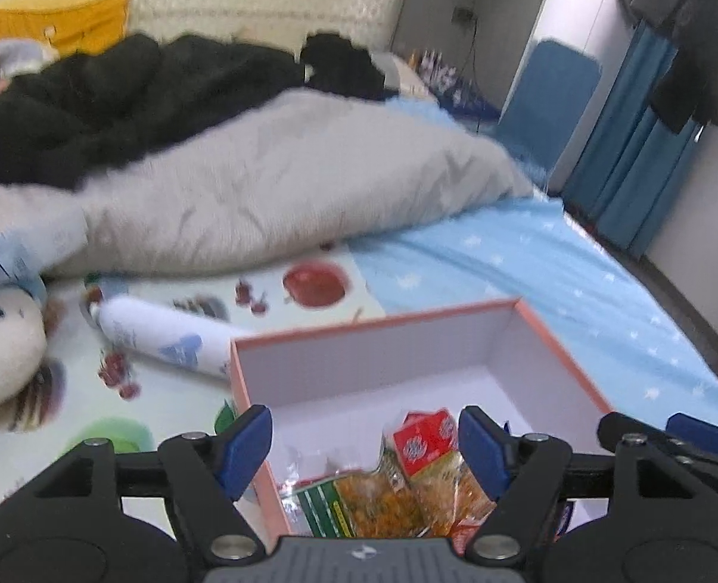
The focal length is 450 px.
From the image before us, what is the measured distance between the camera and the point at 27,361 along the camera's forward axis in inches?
14.25

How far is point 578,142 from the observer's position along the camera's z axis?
7.060 feet

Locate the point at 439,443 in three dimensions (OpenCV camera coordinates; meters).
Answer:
(0.080, 0.151, 0.422)

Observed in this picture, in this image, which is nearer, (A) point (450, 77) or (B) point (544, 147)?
(B) point (544, 147)

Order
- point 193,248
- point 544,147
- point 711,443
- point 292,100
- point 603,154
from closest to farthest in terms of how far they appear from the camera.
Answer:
point 711,443 → point 193,248 → point 292,100 → point 544,147 → point 603,154

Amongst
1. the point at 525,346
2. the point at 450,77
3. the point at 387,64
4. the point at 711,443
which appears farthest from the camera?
the point at 450,77

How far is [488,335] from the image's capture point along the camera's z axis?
53.1 cm

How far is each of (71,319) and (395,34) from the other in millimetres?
1904

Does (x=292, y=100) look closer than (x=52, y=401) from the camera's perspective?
No

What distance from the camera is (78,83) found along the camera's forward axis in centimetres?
61.7

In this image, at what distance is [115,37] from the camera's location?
1.250m

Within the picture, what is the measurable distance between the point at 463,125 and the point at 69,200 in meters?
1.572

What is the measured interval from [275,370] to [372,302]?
9.23 inches

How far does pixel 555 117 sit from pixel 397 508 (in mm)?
1737

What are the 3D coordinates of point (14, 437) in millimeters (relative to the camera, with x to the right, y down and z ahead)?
(-364, 148, 344)

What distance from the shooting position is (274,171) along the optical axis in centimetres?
67.0

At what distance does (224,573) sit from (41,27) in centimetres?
180.5

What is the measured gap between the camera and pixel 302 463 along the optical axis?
0.420 meters

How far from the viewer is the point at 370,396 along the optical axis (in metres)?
0.501

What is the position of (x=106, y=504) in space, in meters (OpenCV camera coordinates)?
(-0.044, 0.036, 0.062)

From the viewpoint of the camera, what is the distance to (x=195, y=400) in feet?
1.462

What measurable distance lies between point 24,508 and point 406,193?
27.33 inches

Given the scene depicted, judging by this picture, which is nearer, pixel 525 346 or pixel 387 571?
pixel 387 571
